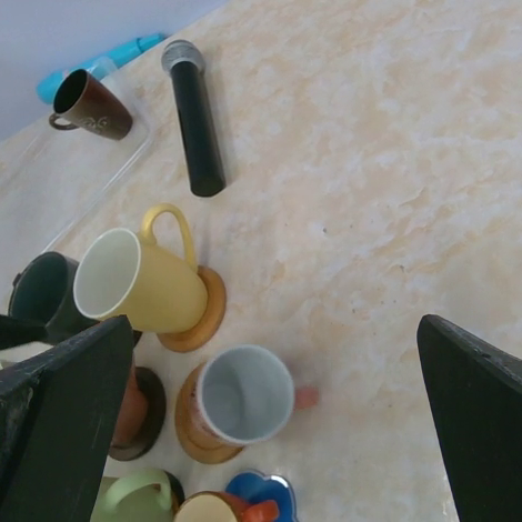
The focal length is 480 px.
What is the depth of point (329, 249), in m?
0.431
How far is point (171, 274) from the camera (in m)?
0.419
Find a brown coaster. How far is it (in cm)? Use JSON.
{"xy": [187, 341], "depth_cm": 46.7}
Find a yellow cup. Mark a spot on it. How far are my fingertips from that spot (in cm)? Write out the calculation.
Where the fingertips would meet: at (274, 325), depth ≈ 14.9 cm
Yellow cup: at (134, 285), depth ≈ 38.2 cm
Forward = object depth - fingertip depth = 38.2 - 14.9 = 23.3 cm
Right of the fingertips ≈ -11.7 cm
Down from the fingertips ≈ 0.1 cm
Total distance = √(forward² + right² + down²) = √(23.3² + (-11.7)² + 0.1²) = 26.1 cm
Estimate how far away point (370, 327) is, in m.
0.385
